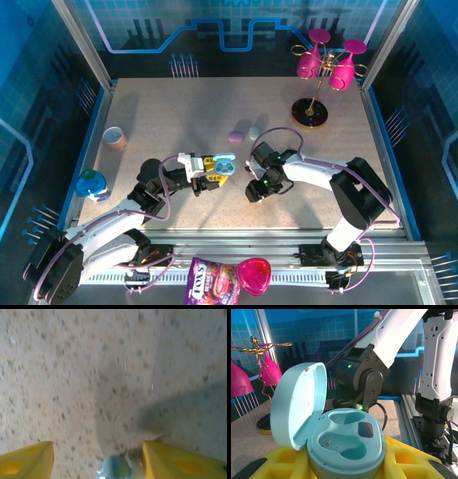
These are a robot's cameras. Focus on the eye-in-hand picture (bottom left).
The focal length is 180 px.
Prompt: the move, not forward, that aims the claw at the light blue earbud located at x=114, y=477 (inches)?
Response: 0.3in to the right / 0.4in down

